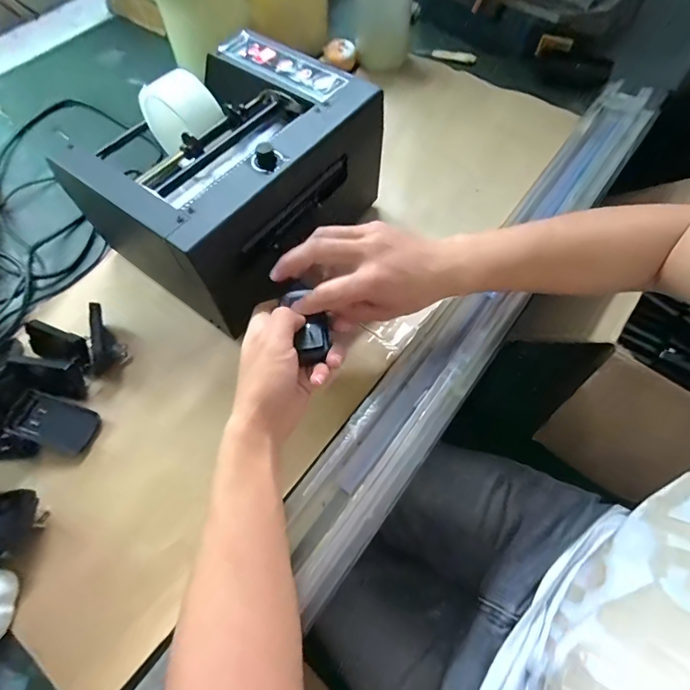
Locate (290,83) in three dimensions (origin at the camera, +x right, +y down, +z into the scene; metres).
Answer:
(-0.054, -0.261, 0.403)

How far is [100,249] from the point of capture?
0.501 meters

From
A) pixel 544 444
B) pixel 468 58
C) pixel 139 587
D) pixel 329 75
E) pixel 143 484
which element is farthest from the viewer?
pixel 468 58

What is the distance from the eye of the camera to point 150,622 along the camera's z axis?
0.320 m

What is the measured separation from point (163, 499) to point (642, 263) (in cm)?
47.0

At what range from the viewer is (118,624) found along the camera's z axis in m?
0.319

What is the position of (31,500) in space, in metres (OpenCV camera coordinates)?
(-0.272, 0.135, 0.351)

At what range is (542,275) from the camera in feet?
1.189

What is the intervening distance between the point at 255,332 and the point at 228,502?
0.130m

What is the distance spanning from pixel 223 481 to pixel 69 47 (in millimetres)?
827

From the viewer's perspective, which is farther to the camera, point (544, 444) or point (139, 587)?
point (544, 444)

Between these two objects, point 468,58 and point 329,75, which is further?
point 468,58

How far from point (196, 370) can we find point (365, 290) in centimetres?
20.3

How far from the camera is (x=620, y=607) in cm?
29.3

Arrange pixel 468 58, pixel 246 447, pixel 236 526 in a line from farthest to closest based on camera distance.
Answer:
pixel 468 58 → pixel 246 447 → pixel 236 526

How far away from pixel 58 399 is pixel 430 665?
1.556 feet

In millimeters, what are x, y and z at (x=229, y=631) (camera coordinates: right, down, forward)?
(-65, 161, 228)

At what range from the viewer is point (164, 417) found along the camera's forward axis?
40.0 cm

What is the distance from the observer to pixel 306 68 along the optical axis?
41.5 centimetres

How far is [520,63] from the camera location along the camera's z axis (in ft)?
2.197

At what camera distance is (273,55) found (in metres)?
0.425

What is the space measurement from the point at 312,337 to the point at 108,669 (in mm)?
295
